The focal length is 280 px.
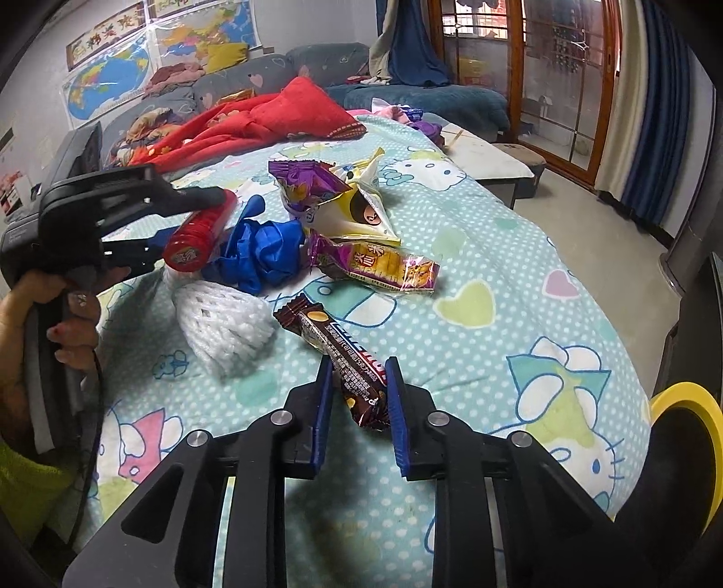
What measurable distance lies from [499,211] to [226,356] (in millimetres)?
226

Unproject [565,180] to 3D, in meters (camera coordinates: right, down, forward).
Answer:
(1.435, -0.815, 1.415)

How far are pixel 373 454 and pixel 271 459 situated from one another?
53mm

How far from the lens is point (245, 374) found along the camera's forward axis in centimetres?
13.1

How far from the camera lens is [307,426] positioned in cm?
7.6

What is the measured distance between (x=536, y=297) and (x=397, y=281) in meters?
0.087

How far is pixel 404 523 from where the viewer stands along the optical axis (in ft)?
0.248

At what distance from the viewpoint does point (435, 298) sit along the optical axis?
154 millimetres

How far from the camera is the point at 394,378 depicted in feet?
0.333

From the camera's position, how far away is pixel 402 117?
0.575 m

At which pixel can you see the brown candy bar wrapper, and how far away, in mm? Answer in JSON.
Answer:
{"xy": [343, 357], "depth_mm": 113}

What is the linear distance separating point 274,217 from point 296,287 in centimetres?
9.9

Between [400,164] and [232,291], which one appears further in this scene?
[400,164]

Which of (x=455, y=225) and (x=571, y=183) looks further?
(x=571, y=183)

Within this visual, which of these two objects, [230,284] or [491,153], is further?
[491,153]

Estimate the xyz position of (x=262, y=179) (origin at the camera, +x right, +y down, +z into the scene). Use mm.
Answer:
(-119, -144, 304)

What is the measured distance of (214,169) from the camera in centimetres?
37.5

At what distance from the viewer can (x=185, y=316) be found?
0.135m
